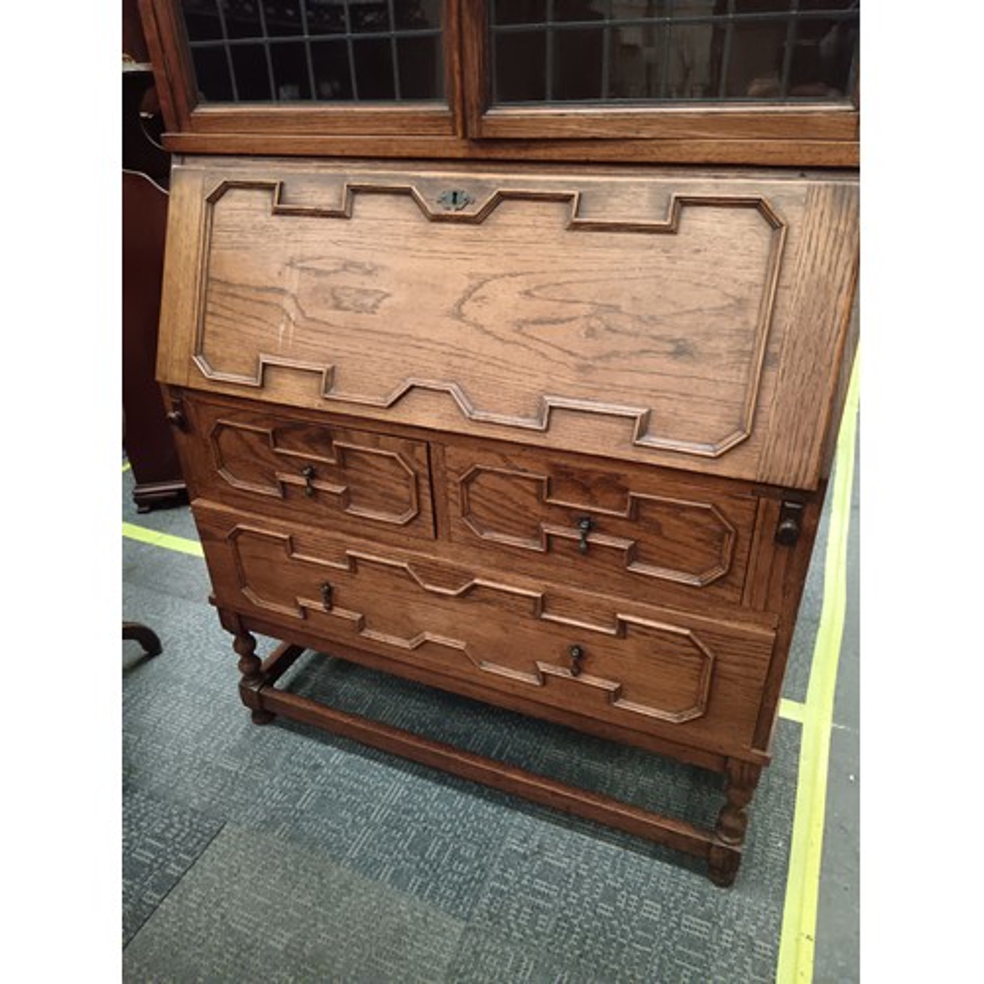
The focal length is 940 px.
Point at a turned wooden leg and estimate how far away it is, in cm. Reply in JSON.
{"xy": [733, 821], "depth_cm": 145.0}
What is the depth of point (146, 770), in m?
1.728
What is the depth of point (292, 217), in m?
1.336
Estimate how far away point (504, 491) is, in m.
1.300
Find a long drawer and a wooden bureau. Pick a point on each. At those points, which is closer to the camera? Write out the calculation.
Long drawer: at (498, 630), depth ~ 143.2 cm
Wooden bureau: at (518, 439), depth ~ 123.6 cm
Compare the depths: 123.6 < 143.2
Closer: wooden bureau
